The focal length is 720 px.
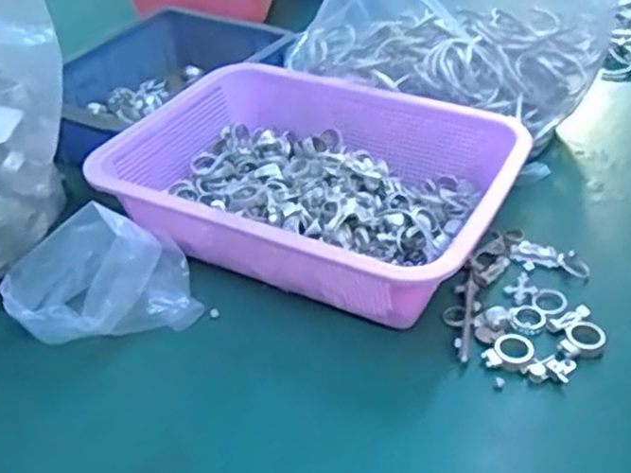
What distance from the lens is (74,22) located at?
110.0 cm

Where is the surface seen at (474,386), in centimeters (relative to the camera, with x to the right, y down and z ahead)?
(10.4, 9.8, 47.0)

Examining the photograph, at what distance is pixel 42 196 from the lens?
0.510 meters

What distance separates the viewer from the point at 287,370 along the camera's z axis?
0.489m

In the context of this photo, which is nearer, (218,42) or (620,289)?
(620,289)

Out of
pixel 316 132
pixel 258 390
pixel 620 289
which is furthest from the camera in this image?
pixel 316 132

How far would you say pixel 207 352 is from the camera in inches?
19.93

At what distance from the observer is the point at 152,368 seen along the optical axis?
49.5 centimetres

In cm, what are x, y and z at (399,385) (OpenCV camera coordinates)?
(5.5, 9.8, 47.2)

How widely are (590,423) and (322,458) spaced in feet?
0.553

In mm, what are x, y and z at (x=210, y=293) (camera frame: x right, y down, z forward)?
(-79, 43, 547)

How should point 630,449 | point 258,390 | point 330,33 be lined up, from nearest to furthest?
point 630,449 < point 258,390 < point 330,33

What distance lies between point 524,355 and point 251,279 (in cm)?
20.9

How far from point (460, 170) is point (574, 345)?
18.7 centimetres

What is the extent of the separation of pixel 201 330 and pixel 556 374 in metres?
0.246

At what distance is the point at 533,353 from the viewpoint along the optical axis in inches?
18.84

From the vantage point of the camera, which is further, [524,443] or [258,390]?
[258,390]

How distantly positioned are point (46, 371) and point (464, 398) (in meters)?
0.278

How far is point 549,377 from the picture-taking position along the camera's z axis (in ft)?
1.531

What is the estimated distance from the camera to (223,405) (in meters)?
0.471

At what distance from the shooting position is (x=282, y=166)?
62.5 cm

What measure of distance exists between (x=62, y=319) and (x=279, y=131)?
276mm

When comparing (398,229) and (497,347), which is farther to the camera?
(398,229)
